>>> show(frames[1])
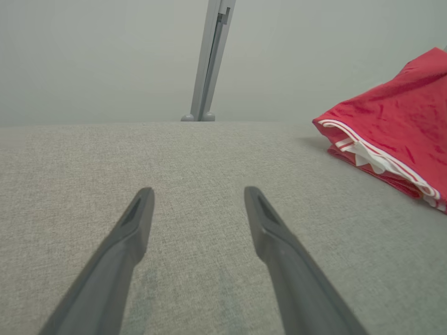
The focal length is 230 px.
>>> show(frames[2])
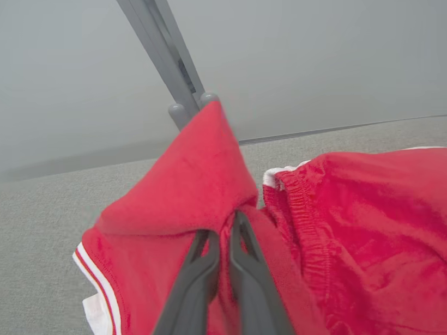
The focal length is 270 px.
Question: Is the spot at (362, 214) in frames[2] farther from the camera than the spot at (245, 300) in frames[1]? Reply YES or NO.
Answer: YES.

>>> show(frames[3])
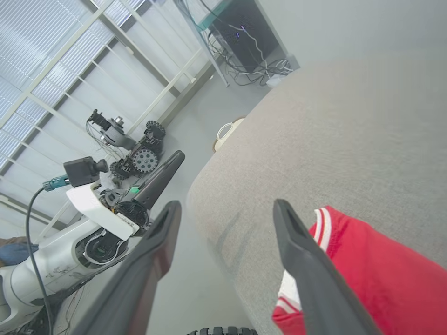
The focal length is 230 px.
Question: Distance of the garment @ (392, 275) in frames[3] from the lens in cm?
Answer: 19.0 cm.

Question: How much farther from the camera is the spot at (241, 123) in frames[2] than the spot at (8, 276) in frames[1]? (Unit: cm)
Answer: 53.9 cm.

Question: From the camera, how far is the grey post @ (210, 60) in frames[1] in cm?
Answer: 59.0 cm.

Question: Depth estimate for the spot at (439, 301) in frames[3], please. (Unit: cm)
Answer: 16.3 cm.

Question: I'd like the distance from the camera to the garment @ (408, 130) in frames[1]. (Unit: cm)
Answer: 32.2 cm.

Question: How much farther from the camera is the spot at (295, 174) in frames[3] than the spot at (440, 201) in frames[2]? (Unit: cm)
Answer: 20.0 cm.

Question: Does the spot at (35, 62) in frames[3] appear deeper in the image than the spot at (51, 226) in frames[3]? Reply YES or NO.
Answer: NO.

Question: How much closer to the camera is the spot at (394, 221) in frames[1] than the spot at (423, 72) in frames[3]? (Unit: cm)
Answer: 8.8 cm.

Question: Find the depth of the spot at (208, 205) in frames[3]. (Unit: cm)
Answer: 51.5 cm.

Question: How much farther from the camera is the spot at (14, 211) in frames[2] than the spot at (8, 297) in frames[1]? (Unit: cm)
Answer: 25.3 cm.

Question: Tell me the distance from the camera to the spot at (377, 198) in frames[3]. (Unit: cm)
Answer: 26.1 cm.

